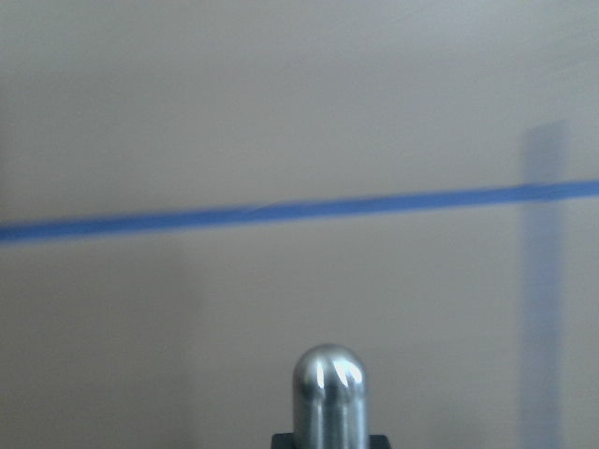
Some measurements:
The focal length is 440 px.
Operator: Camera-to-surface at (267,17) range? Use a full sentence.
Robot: The camera is separated from the surface at (267,17) by 11.1 in.
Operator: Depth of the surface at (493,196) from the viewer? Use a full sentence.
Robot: In camera coordinates, the surface at (493,196) has a depth of 11.5 in.
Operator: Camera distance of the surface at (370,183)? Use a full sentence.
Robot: The camera's distance to the surface at (370,183) comes out to 11.2 in.
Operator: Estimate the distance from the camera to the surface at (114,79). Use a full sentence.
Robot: The image puts the surface at (114,79) at a depth of 10.6 in.
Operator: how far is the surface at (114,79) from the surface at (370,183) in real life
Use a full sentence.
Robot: The surface at (370,183) and the surface at (114,79) sit about 6.8 in from each other.
